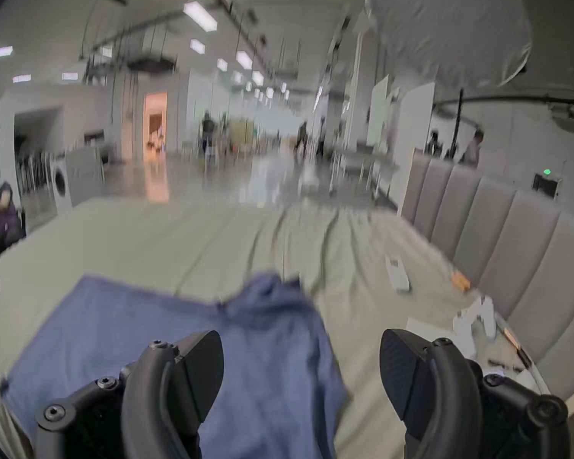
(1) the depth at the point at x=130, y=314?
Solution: about 383 millimeters
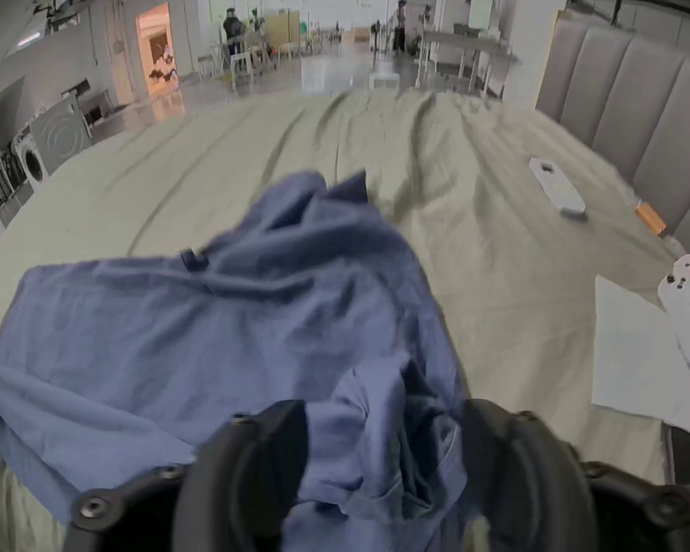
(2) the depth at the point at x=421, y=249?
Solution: about 255 millimeters
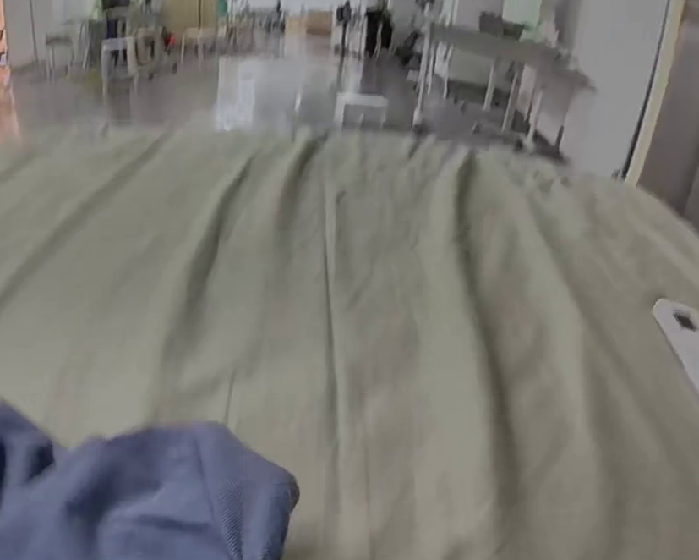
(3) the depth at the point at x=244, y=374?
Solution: about 269 millimeters
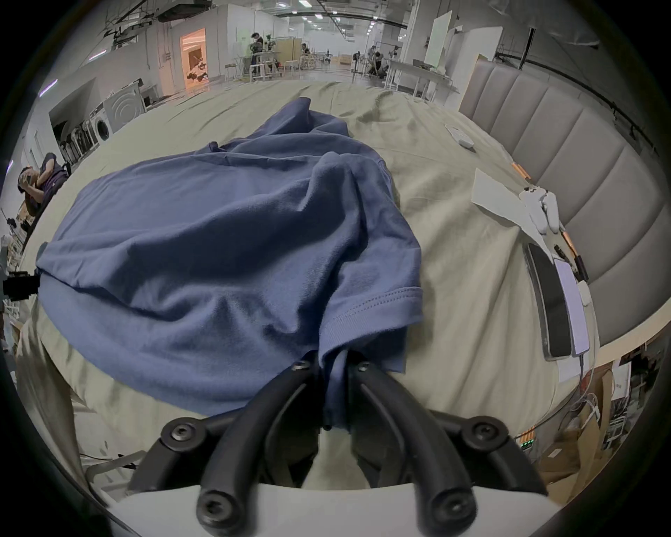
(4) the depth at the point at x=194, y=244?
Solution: about 122 millimeters
